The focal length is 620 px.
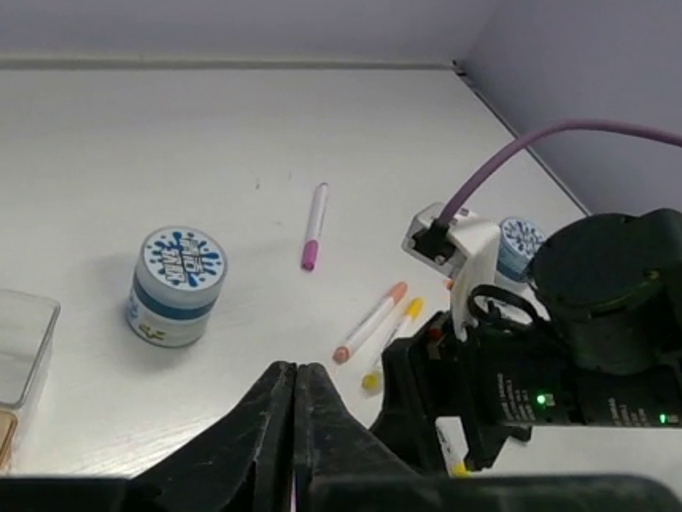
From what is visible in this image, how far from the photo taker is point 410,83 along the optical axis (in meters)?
0.906

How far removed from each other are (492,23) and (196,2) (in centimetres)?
49.4

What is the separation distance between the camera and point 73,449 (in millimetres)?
390

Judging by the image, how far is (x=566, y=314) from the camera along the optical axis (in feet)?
0.930

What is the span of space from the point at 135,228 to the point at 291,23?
40.1 centimetres

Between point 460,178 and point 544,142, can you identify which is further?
point 544,142

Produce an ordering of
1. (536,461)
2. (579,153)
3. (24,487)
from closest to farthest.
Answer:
(24,487)
(536,461)
(579,153)

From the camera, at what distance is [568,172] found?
36.62 inches

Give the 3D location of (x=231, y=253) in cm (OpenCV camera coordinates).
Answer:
(-9.9, -0.2, 55.8)

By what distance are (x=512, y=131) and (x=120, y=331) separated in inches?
26.37

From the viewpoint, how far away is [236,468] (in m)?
0.080

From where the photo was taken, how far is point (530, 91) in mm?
962

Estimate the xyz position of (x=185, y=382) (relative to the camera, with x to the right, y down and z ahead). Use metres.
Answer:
(-0.116, 0.094, 0.454)

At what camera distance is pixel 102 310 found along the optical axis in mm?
467

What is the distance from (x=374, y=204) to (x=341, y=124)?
135mm

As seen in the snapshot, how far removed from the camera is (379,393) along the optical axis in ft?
1.698

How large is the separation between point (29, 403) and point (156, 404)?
0.309ft

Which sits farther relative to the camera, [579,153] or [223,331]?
[579,153]

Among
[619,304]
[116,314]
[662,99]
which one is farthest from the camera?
[662,99]

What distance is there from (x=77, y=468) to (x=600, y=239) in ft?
1.100

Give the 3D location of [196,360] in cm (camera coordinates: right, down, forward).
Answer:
(-11.1, 8.0, 47.0)

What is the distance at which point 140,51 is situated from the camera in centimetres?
72.2
